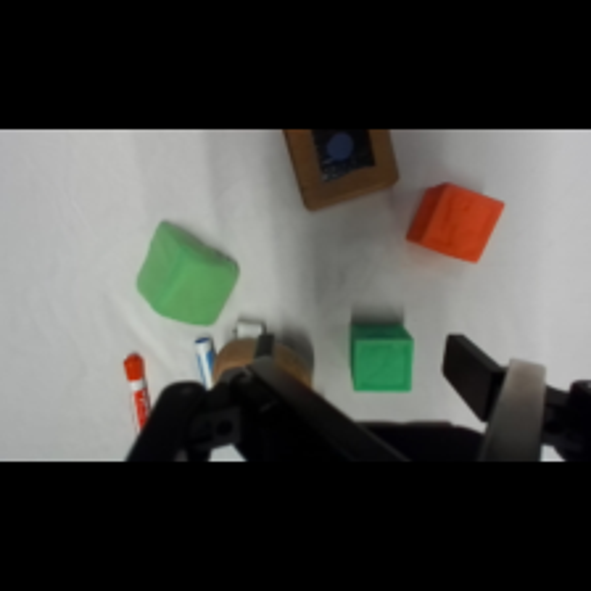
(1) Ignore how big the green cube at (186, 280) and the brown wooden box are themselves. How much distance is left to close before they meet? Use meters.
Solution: 0.094 m
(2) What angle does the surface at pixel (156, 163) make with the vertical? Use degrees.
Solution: 90°
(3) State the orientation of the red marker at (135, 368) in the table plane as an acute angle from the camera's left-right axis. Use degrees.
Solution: 84°
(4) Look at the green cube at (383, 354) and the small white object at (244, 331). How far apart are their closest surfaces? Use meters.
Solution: 0.090 m
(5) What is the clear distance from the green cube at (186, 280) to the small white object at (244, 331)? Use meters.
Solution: 0.024 m
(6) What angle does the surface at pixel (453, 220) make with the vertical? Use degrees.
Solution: 89°
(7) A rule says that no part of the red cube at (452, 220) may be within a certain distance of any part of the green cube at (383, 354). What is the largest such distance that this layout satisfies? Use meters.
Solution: 0.080 m
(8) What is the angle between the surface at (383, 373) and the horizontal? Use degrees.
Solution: 2°
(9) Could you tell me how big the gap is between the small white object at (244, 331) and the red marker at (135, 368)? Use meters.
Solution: 0.124 m
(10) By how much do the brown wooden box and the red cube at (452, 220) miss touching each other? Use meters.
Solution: 0.033 m
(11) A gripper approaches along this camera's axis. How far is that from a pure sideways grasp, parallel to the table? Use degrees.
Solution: 78°
